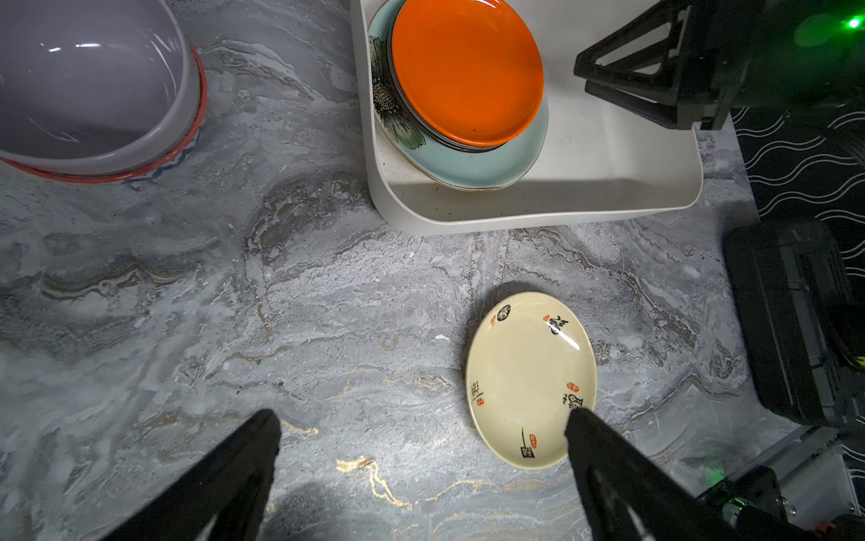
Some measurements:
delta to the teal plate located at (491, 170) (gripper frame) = 2.7 inches right, 0.9 inches up and 9.5 inches forward
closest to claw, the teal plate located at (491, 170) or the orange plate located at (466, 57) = teal plate
